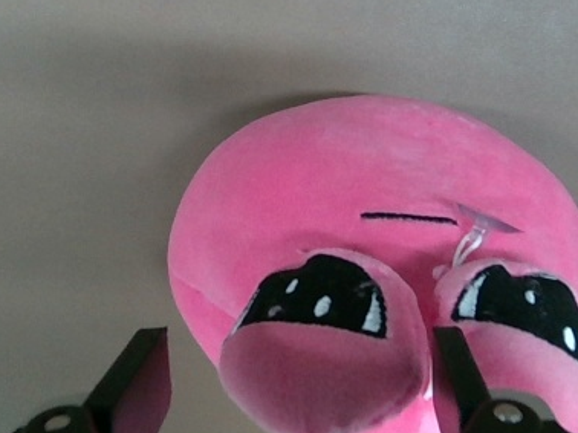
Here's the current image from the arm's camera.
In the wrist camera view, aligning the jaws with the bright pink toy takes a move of two centimetres to the right and two centimetres up.
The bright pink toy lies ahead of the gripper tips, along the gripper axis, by five centimetres.
